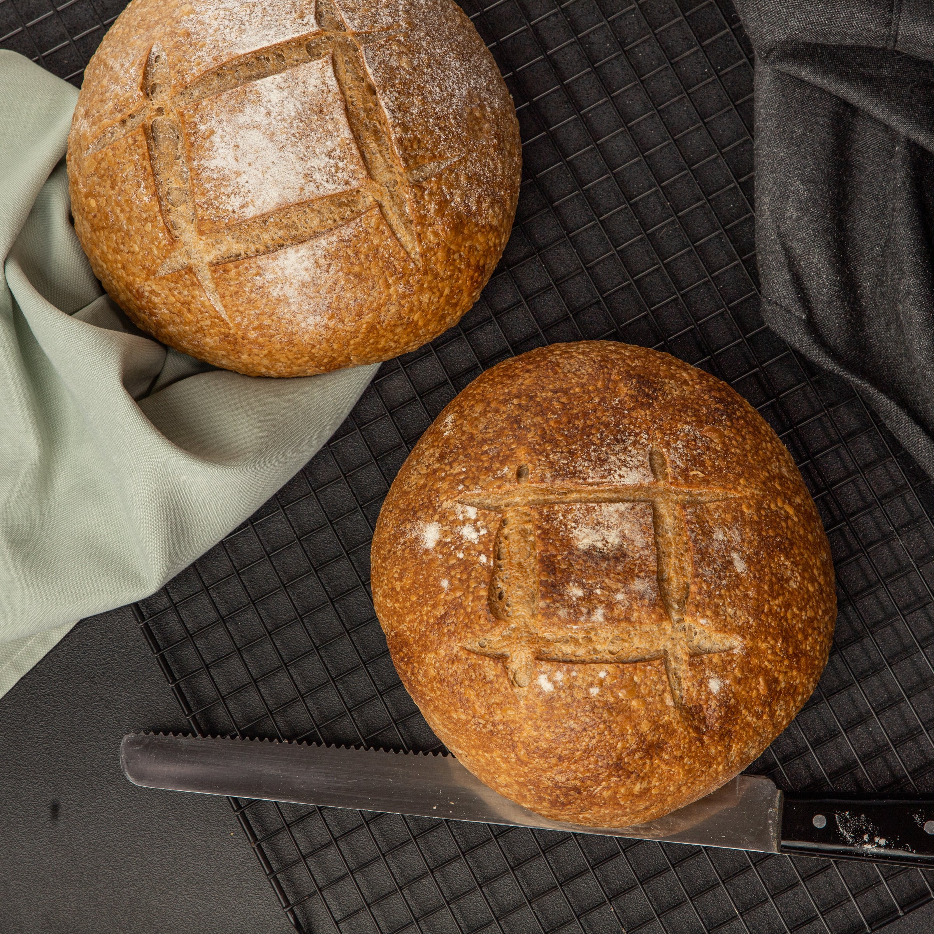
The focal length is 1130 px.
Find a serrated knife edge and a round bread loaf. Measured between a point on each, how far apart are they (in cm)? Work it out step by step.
Serrated knife edge: pixel (419, 789), depth ≈ 45.6 cm
Round bread loaf: pixel (603, 580), depth ≈ 38.7 cm
Difference across the image ≈ 11.3 cm
Depth difference = 45.6 - 38.7 = 6.9 cm
Straight-line distance = sqrt(difference across the image^2 + depth difference^2) = sqrt(11.3^2 + 6.9^2) = 13.2 cm
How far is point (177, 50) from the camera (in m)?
0.391
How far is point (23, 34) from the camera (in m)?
0.475
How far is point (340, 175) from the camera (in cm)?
39.0
